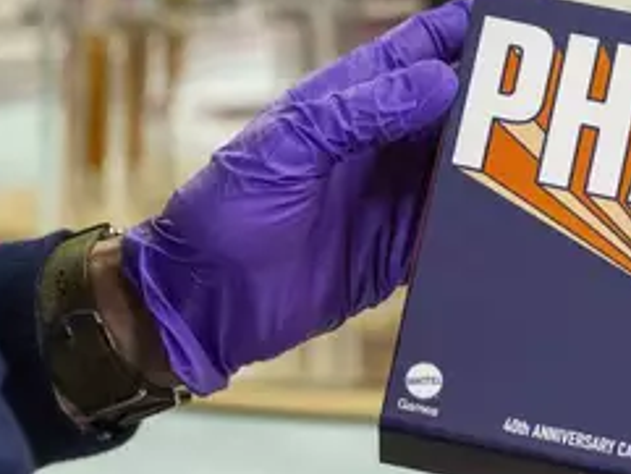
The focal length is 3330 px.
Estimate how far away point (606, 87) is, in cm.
103.2
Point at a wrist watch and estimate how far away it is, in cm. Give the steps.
Location: (92, 349)
Edges: (56, 247), (124, 433)
Size in the image = √((124 - 56)² + (433 - 247)²) = 198 px
Real size ≈ 6.6 cm
Depth = focal length × real size / size in the image = 3330 × 6.6 / 198 = 111.0 cm
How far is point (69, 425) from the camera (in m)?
1.106
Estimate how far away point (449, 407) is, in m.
1.022
